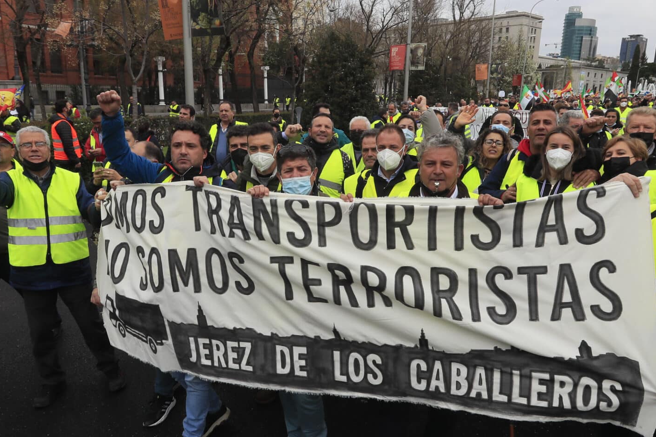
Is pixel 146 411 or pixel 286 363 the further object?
pixel 146 411

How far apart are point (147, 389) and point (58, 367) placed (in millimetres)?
653

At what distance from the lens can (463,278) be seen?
2.50 m

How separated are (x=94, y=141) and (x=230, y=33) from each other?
14256 mm

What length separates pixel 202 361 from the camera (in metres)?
2.88

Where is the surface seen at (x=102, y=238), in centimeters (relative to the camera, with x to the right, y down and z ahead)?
(-138, 13, 323)

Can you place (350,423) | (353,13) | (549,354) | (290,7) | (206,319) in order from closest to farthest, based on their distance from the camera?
1. (549,354)
2. (206,319)
3. (350,423)
4. (290,7)
5. (353,13)

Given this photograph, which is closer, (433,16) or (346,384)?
(346,384)

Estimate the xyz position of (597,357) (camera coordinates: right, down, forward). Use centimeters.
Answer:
(122, 63, 229)

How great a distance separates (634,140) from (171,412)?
3729mm

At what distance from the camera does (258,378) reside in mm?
2799

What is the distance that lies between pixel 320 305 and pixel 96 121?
6.26 m

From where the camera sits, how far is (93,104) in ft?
128

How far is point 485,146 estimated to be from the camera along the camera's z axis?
17.2 ft

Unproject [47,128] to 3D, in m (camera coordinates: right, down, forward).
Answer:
(-8.98, -2.85, 17.15)

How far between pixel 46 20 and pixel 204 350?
79.1 feet

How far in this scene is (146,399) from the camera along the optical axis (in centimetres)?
384

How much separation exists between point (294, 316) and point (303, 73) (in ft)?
89.2

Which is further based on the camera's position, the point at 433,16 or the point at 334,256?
the point at 433,16

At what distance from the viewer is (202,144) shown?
3.88m

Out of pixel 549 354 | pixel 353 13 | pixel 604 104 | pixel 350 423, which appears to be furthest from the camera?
pixel 353 13

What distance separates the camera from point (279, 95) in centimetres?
4929

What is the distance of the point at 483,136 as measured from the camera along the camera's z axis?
17.7 feet
